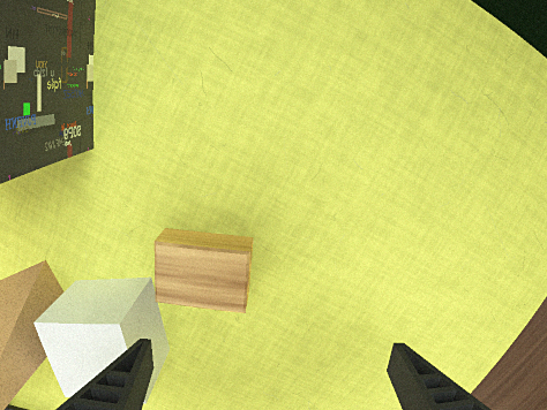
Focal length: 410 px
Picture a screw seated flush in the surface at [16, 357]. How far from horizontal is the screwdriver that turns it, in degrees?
0 deg.

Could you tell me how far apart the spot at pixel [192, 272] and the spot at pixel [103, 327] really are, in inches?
1.6 inches.

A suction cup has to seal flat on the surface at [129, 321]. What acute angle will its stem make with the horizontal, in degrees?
0 deg.

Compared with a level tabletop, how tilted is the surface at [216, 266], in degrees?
0 deg.

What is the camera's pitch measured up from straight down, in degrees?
16 deg.

